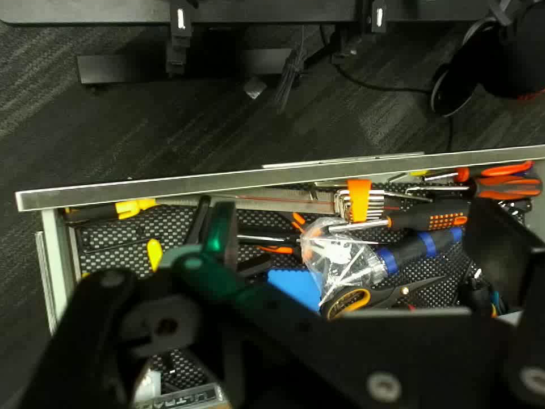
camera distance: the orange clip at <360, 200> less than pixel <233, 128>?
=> yes
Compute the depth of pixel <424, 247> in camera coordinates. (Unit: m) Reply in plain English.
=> Around 0.547 metres.
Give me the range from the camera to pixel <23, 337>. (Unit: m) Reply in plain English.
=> 1.130 metres or so.
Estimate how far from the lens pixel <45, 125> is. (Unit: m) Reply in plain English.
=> Estimated at 1.127 metres.
